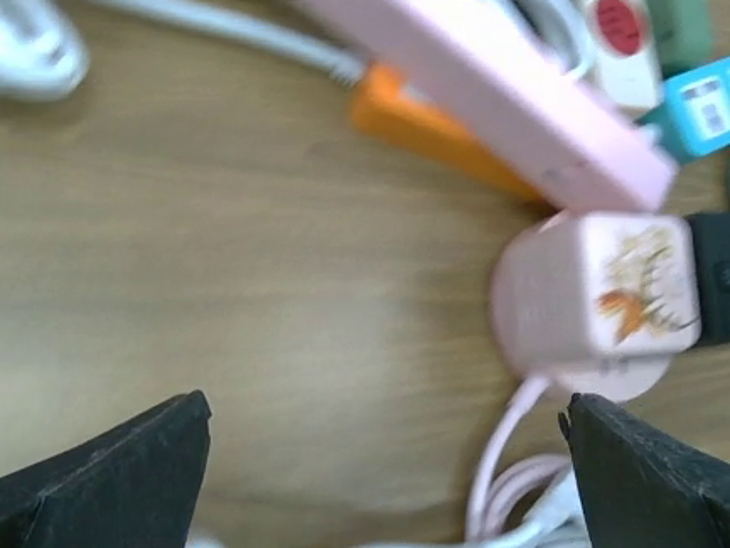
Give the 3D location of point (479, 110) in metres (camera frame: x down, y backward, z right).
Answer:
(-0.070, -0.289, 0.050)

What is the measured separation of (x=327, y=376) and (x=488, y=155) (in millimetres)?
129

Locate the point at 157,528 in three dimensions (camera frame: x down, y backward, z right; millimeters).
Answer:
(47, -120, -38)

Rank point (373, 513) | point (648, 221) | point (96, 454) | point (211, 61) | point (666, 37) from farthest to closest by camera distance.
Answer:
point (666, 37)
point (211, 61)
point (373, 513)
point (648, 221)
point (96, 454)

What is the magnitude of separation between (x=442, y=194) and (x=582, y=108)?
81 millimetres

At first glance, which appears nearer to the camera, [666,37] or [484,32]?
[484,32]

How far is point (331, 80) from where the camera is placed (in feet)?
1.063

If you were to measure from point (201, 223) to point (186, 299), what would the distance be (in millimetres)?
33

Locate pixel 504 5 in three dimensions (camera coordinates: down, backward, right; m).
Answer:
(-0.134, -0.339, 0.071)

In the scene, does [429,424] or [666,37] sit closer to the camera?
[429,424]

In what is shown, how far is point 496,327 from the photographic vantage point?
319 millimetres

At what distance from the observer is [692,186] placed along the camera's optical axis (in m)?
0.403

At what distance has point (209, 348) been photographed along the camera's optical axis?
274 millimetres

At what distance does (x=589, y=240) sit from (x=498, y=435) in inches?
4.03

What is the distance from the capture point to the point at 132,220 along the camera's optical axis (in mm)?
275

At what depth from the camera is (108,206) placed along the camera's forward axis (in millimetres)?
274

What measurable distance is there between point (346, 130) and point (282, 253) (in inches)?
2.76

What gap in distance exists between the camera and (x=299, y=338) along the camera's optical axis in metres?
0.289

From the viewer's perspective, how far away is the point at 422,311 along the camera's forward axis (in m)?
0.314

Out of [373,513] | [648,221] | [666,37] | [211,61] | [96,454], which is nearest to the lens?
[96,454]

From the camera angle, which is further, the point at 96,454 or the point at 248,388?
the point at 248,388

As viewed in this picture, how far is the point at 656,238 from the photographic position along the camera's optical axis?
259 mm

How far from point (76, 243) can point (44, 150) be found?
38 mm
